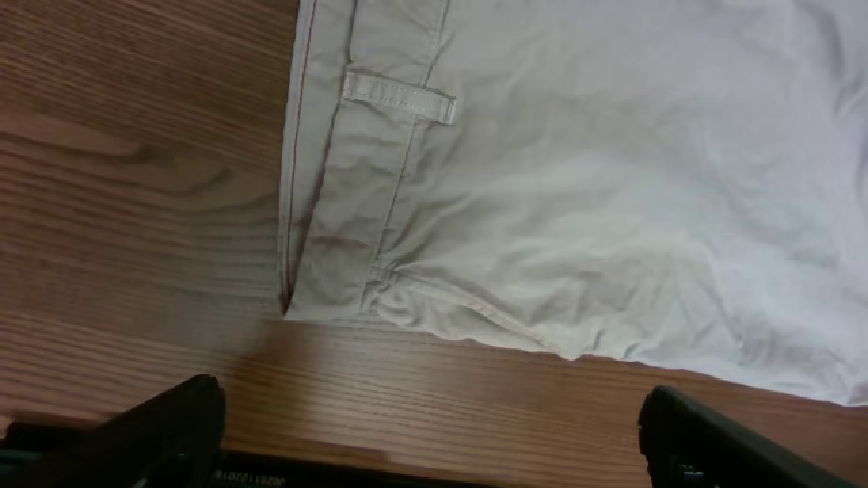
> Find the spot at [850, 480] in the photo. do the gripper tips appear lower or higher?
higher
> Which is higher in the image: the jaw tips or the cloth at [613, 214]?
the cloth at [613, 214]
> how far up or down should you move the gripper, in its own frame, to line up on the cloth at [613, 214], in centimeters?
2.5cm down
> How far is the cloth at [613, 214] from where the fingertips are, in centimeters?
~19.8cm
